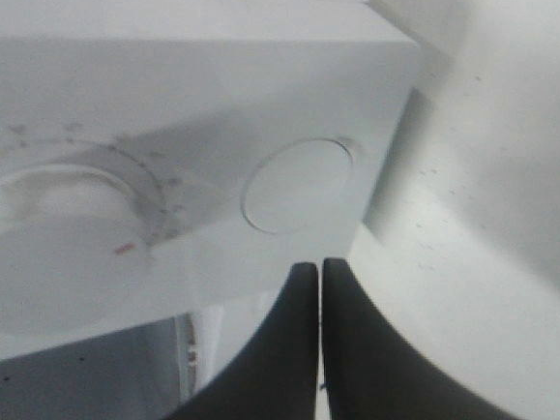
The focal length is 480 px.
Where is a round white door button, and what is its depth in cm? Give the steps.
Position in the image: (297, 185)
Opposite edges: (254, 227), (342, 145)
Apparent span = sqrt((342 - 254)**2 + (227 - 145)**2) = 120 px
Actual span ~ 3.5 cm
Depth = focal length * actual span / apparent span = 480 * 3.5 / 120 = 14.0 cm
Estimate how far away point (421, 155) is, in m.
0.158
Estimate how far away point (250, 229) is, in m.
0.140
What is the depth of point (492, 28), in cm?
12.6
